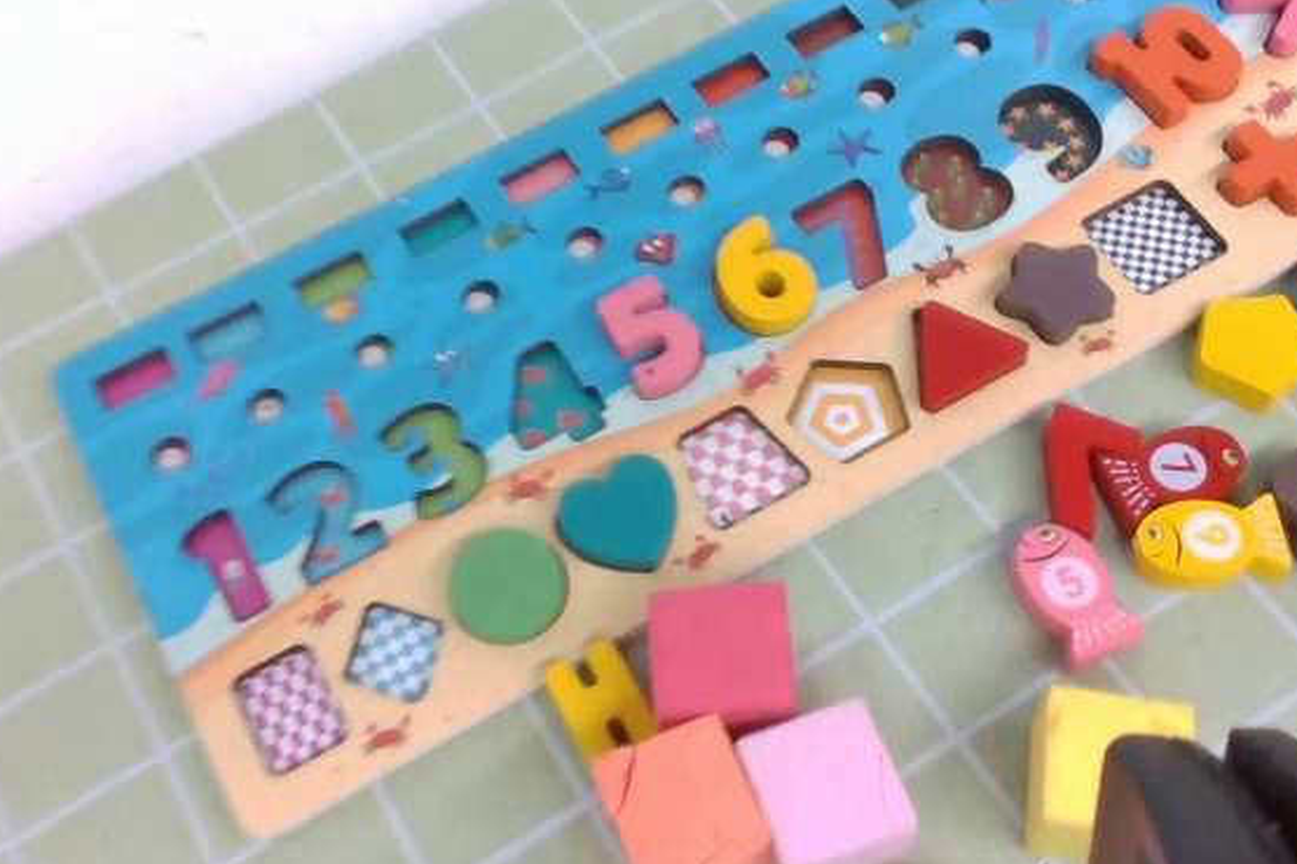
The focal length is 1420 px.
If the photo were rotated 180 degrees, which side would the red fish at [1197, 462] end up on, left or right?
left
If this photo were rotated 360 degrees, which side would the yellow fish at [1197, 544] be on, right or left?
right
